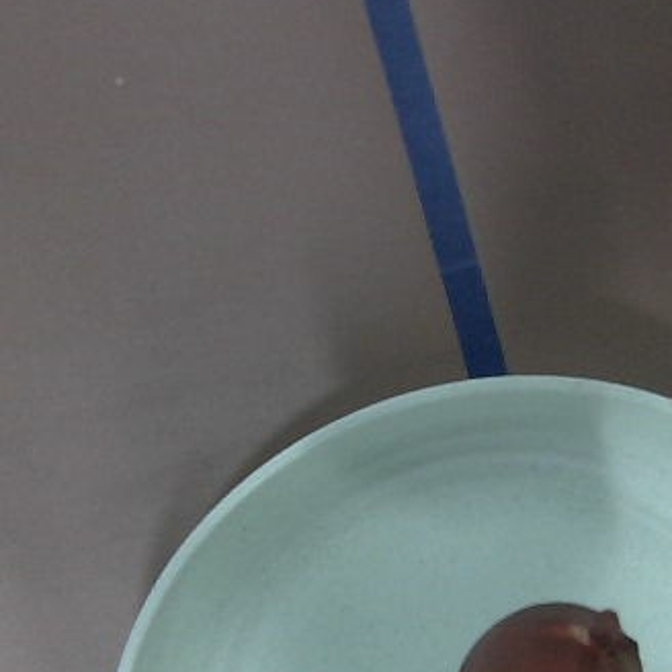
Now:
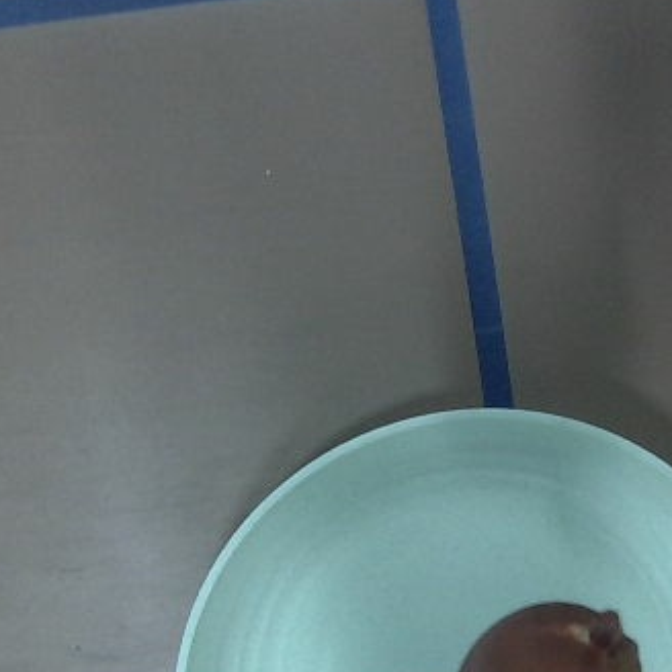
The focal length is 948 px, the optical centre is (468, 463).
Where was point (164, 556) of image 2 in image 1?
[74, 617]
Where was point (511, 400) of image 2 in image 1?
[501, 359]
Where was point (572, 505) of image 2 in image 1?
[598, 484]
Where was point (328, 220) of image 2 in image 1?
[218, 139]
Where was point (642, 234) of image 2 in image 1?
[654, 105]
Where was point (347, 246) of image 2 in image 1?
[249, 174]
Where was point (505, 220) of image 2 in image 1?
[463, 108]
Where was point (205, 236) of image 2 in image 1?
[50, 184]
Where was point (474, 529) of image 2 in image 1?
[473, 532]
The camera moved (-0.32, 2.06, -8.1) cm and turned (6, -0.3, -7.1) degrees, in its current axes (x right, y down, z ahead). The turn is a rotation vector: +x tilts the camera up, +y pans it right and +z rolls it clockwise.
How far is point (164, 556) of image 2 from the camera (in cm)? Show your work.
Same point in image 1: (74, 617)
Lens distortion: small
Without the rotation = (74, 617) rotated by (-6, 0.3, 7.1) degrees = (49, 669)
Shift in x = 49 - 164 = -115 px
Pixels from centre = 49 - 468 = -419 px
Depth = (focal length * move right - pixels from centre * move ahead) / shift = (948 * (-0.32) - (-419) * (-8.1)) / (-115) = (-303.36 - 3393.9) / (-115) = -3697.26 / (-115) = 32.2 cm
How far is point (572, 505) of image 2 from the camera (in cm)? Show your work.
Same point in image 1: (598, 484)
Lens distortion: small
Without the rotation = (598, 484) rotated by (-6, 0.3, 7.1) degrees = (594, 600)
Shift in y = 600 - 505 = 95 px
Pixels from centre = 600 - 463 = 137 px
Depth = (focal length * move down - pixels from centre * move ahead) / shift = (948 * 2.06 - 137 * (-8.1)) / 95 = (1952.88 - (-1109.7)) / 95 = 3062.58 / 95 = 32.2 cm
